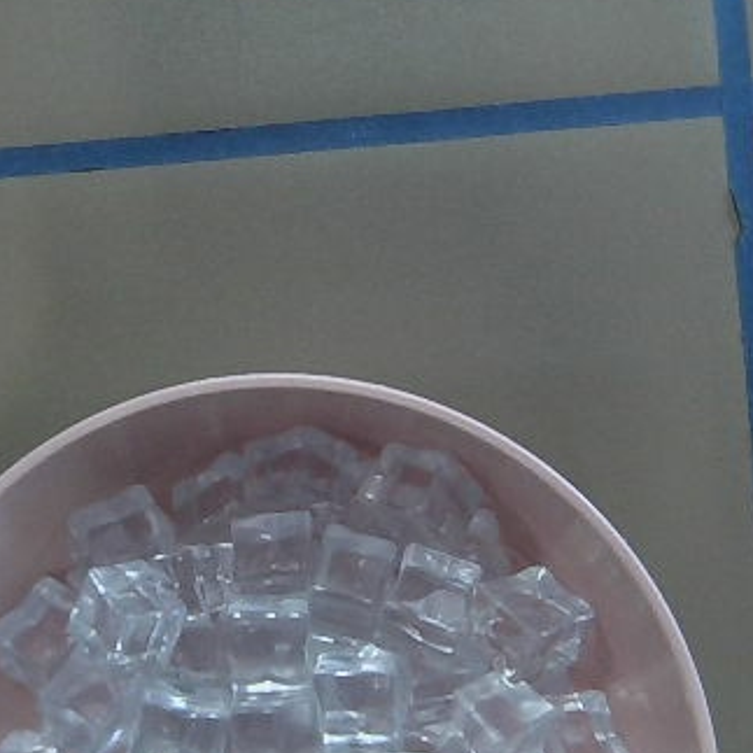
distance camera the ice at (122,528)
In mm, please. 307 mm
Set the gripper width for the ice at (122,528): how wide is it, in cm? 1.8 cm
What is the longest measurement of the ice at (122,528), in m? 0.027 m
